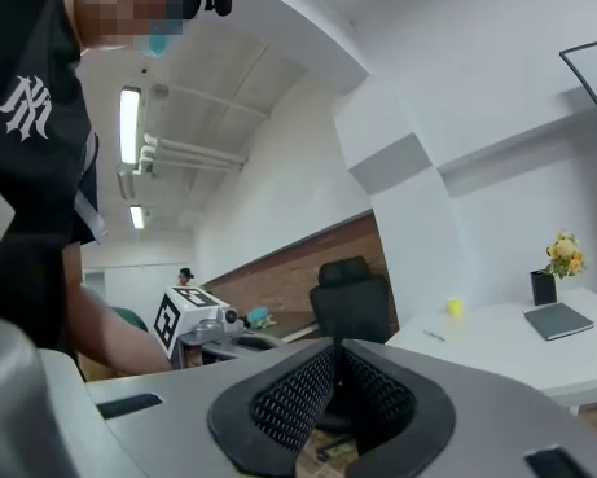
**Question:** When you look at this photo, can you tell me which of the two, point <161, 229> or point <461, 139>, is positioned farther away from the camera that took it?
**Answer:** Point <161, 229>

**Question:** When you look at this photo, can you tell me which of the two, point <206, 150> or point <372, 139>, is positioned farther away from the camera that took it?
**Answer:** Point <206, 150>

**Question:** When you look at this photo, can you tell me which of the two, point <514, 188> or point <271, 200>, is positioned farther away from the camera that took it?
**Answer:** Point <271, 200>

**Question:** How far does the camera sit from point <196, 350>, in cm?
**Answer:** 20.6cm

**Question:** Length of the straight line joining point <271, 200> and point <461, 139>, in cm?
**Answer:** 173.6cm

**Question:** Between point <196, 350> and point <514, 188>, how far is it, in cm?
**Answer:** 129.0cm

